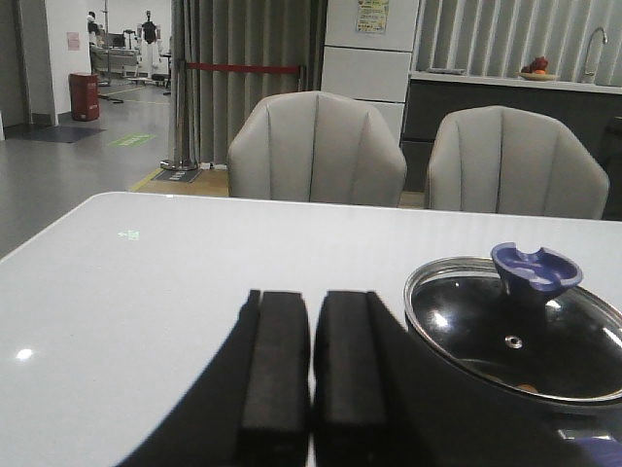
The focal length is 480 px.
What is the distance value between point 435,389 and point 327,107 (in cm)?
134.1

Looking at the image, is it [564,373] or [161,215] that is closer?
[564,373]

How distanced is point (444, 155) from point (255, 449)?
127.7cm

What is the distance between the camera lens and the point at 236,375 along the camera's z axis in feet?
0.28

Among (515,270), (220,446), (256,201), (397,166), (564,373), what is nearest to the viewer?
(220,446)

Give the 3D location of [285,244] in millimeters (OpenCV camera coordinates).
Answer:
(-39, 49, 706)

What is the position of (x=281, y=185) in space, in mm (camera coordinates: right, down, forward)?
(-87, -76, 1359)

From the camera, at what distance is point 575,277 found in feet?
1.07

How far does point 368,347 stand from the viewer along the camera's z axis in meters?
0.10

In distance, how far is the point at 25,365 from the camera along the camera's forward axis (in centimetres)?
41.0

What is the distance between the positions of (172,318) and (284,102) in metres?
0.96

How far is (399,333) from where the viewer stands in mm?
101

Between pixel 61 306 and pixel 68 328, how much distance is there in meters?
0.04

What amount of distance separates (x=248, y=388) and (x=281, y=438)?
1.1cm

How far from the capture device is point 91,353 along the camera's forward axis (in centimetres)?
43.1

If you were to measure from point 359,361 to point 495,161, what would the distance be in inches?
54.48

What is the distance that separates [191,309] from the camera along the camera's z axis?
1.685 feet

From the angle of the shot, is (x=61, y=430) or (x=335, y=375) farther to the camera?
(x=61, y=430)

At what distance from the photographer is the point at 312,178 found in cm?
139.1

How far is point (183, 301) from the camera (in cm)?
53.0

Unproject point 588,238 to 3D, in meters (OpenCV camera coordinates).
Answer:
(0.474, 0.046, 0.824)

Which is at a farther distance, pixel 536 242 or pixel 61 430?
pixel 536 242

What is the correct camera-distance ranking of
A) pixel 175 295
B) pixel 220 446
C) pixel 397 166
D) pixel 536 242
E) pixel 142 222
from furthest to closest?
pixel 397 166 > pixel 536 242 > pixel 142 222 > pixel 175 295 > pixel 220 446
